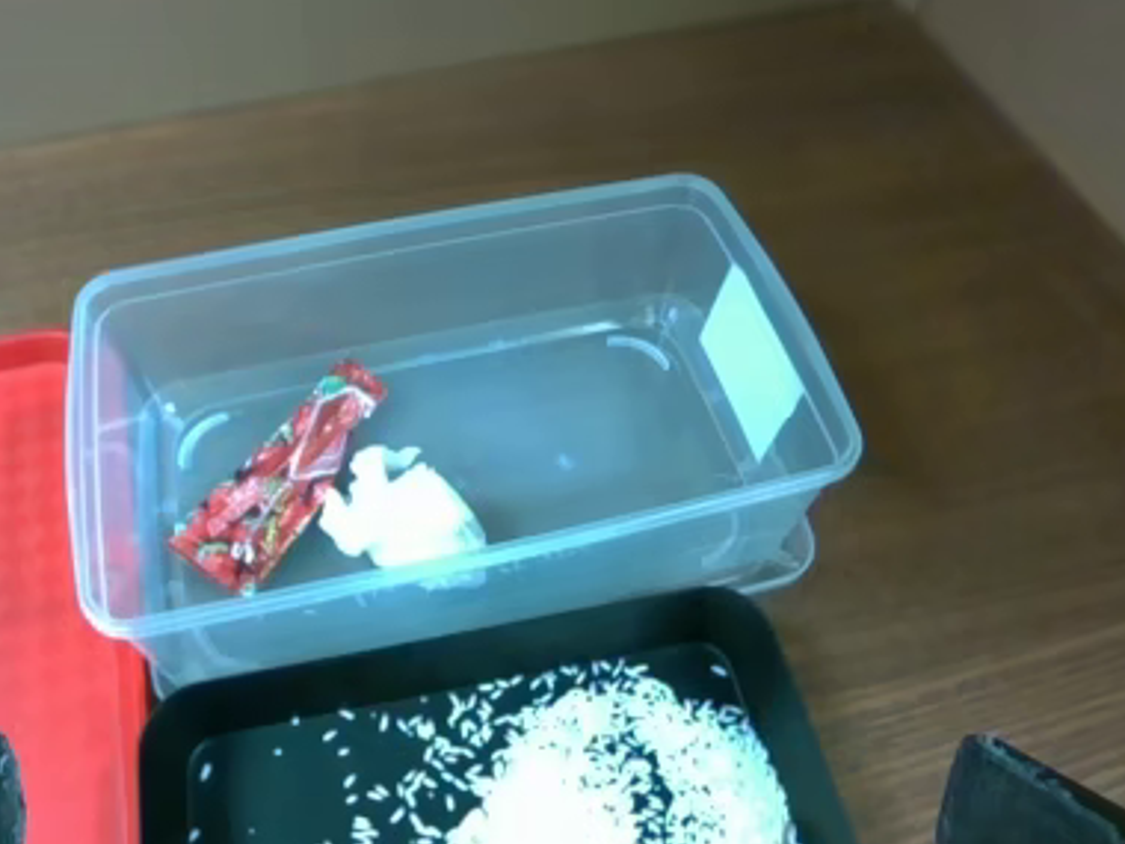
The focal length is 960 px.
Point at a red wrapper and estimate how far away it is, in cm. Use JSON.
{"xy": [235, 537], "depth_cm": 45.7}
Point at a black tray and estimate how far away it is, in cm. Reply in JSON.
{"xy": [262, 809], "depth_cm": 40.2}
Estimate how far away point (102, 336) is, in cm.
42.9
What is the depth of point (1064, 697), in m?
0.43
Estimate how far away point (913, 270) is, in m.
0.59
